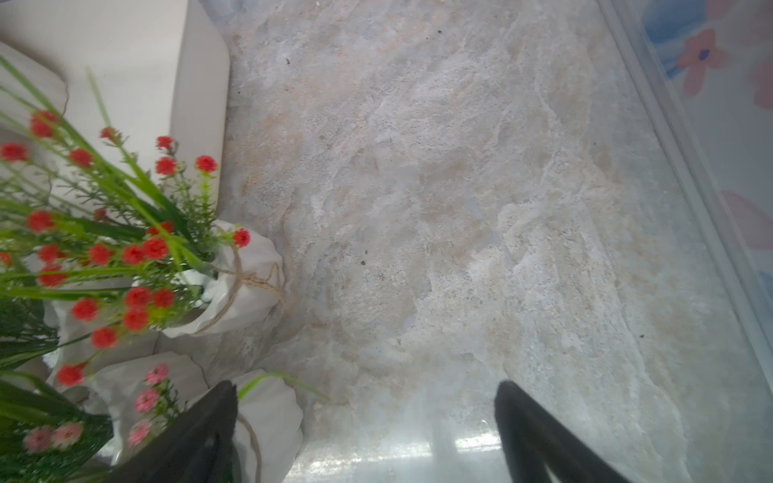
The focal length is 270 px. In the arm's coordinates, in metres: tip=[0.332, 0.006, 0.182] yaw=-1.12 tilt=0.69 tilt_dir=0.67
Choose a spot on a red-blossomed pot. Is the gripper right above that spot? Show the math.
Red-blossomed pot: at (253, 302)
Going straight down, the gripper lands at: (403, 336)
Offset right in the picture ~ -0.127 m
Offset up in the picture ~ 0.029 m
Picture right, in the arm's axes = (cos(yaw), sin(yaw)) = (cos(-1.12), sin(-1.12)) = (0.436, -0.900)
Picture up, in the arm's axes = (-sin(yaw), cos(yaw)) = (0.900, 0.436)
Move = offset right * picture right + offset up * picture up = -0.127 * (0.436, -0.900) + 0.029 * (0.900, 0.436) = (-0.029, 0.127) m
Goal = tip + move = (0.332, 0.006) + (-0.029, 0.127) = (0.303, 0.133) m
Distance to move = sqrt((-0.029)**2 + 0.127**2) = 0.130 m
Lined up (within 0.02 m)? 0.130 >= 0.02, so no
